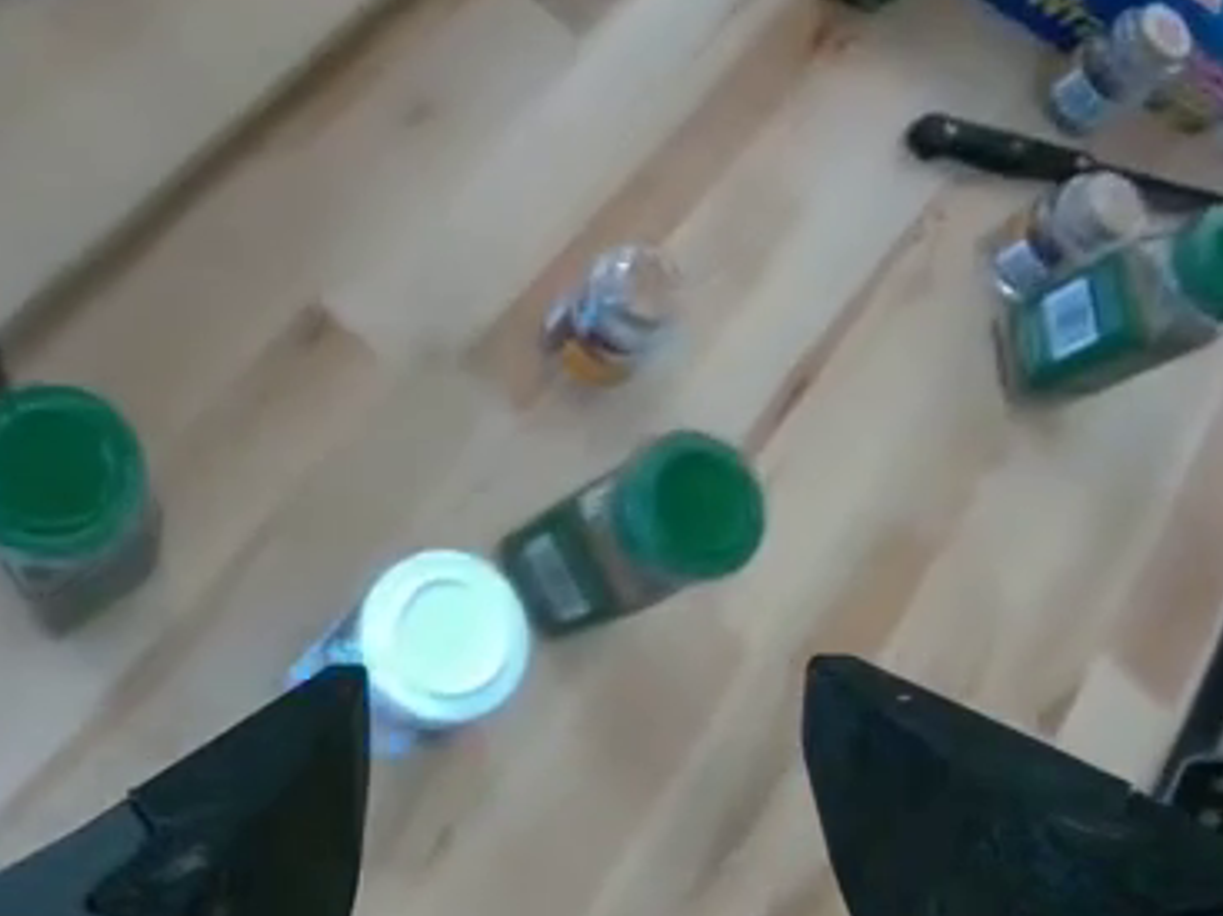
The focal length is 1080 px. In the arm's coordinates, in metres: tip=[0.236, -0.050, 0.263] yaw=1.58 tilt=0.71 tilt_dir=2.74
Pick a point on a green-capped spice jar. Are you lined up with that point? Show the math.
Green-capped spice jar: at (658, 527)
Going straight down, the gripper lands at: (242, 798)
Error right in the image ≈ 0.099 m
Error up in the image ≈ 0.072 m
Image right, in the arm's axes = (cos(yaw), sin(yaw)) = (cos(1.58), sin(1.58)) = (-0.009, 1.000)
Image up, in the arm's axes = (-sin(yaw), cos(yaw)) = (-1.000, -0.009)
Move = error right × image right + error up × image up = 0.099 × (-0.009, 1.000) + 0.072 × (-1.000, -0.009) = (-0.073, 0.098) m
Goal = tip + move = (0.236, -0.050) + (-0.073, 0.098) = (0.163, 0.048) m
Distance to move = √((-0.073)² + 0.098²) = 0.122 m
Lined up (within 0.02 m)? 0.122 ≥ 0.02, so no
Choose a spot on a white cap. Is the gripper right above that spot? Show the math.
White cap: at (444, 621)
Going straight down, the gripper lands at: (242, 798)
Error right in the image ≈ 0.035 m
Error up in the image ≈ 0.041 m
Image right, in the arm's axes = (cos(yaw), sin(yaw)) = (cos(1.58), sin(1.58)) = (-0.009, 1.000)
Image up, in the arm's axes = (-sin(yaw), cos(yaw)) = (-1.000, -0.009)
Move = error right × image right + error up × image up = 0.035 × (-0.009, 1.000) + 0.041 × (-1.000, -0.009) = (-0.041, 0.035) m
Goal = tip + move = (0.236, -0.050) + (-0.041, 0.035) = (0.195, -0.015) m
Distance to move = √((-0.041)² + 0.035²) = 0.054 m
Lined up (within 0.02 m)? 0.054 ≥ 0.02, so no
